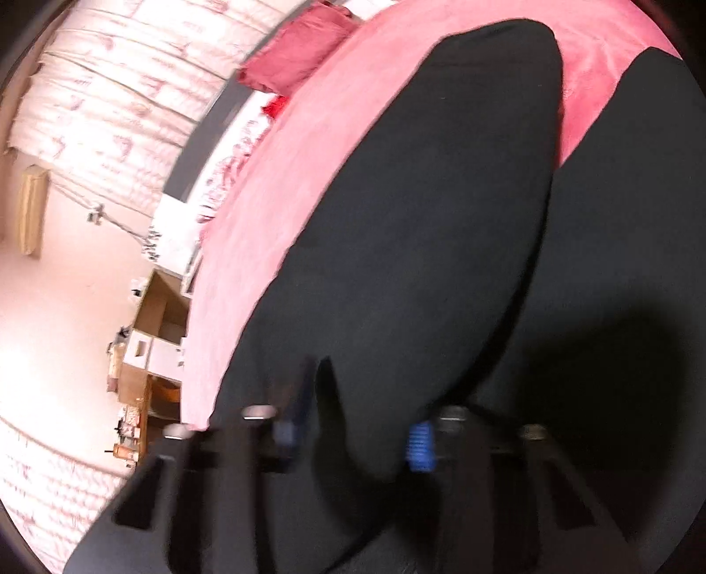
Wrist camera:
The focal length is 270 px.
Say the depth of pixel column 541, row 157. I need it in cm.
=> ~10.0 cm
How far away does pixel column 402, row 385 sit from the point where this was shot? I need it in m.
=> ~0.106 m
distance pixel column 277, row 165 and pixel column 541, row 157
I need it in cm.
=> ~48.4 cm
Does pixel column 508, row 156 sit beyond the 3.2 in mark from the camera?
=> yes
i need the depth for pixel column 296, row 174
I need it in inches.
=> ~13.7 in
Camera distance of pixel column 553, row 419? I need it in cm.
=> ~6.7 cm
